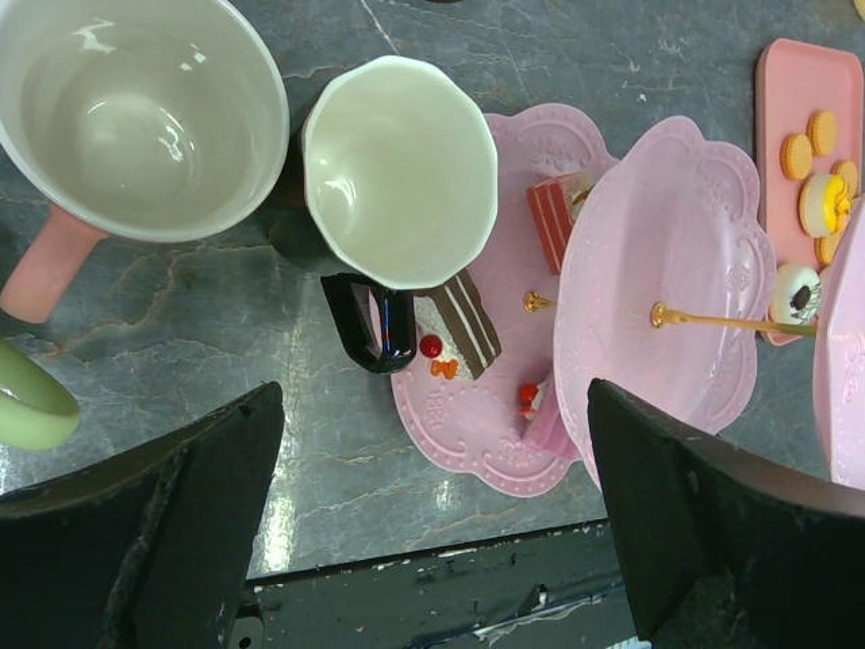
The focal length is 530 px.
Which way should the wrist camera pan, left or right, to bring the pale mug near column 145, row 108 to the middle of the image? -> Left.
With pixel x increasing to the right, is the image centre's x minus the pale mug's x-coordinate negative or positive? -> Positive.
